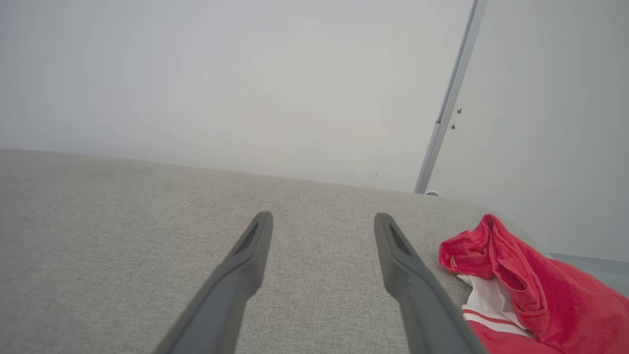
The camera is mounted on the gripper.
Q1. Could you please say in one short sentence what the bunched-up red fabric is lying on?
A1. The red fabric is lying on a grey, textured surface.

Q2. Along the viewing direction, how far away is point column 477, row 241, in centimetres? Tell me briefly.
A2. About 26.4 cm.

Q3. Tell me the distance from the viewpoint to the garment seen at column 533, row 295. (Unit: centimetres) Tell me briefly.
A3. Maybe 19.6 cm.

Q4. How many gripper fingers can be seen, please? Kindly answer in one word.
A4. Two

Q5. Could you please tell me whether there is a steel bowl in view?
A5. No, there isn't.

